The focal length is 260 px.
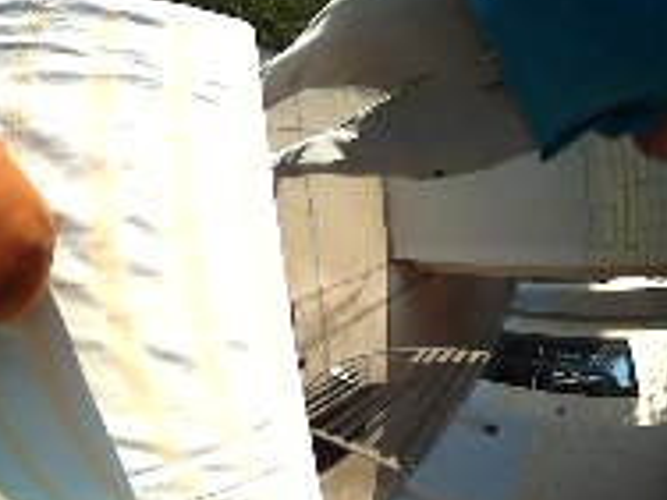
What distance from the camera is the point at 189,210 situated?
0.637ft

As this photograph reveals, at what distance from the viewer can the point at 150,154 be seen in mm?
166

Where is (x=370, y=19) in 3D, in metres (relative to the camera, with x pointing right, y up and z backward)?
(0.070, 0.352, -0.316)

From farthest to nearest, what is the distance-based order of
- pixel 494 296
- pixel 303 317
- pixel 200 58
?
pixel 494 296 > pixel 303 317 > pixel 200 58

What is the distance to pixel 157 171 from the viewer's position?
171 mm

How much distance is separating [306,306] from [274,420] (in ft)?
3.42

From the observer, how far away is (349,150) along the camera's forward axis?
62.0 centimetres

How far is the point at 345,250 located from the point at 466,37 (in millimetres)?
1259

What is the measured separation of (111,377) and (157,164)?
0.563 feet

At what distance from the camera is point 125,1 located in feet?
0.38

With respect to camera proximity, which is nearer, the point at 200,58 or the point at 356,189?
the point at 200,58

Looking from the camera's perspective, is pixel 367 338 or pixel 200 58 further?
pixel 367 338

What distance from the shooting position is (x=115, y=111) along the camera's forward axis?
139mm

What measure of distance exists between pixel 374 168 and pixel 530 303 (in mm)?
6574

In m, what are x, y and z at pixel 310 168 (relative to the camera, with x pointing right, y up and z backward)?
(-0.065, 0.233, -0.742)

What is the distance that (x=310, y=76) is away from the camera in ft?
1.59

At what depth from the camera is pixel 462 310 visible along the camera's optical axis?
3014mm

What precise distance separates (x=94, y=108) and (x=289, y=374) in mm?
306

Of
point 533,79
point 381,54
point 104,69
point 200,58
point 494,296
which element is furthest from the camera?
point 494,296

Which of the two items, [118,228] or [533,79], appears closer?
[118,228]

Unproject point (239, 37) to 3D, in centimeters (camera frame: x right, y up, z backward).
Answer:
(-9.4, 21.6, -20.6)

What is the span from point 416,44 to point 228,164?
1.104ft

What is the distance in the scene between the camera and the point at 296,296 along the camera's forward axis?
125.4 centimetres
